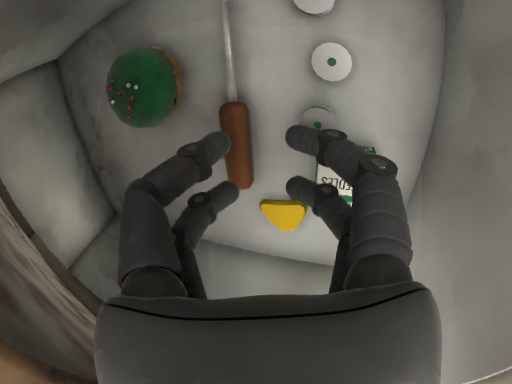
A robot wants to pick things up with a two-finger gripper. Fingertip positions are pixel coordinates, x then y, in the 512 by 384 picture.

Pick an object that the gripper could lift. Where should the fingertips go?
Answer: [[298, 71], [364, 53]]

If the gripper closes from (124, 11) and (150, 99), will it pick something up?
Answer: No

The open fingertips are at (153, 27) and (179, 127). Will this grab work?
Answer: No

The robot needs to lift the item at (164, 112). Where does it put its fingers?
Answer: [[135, 39], [160, 131]]

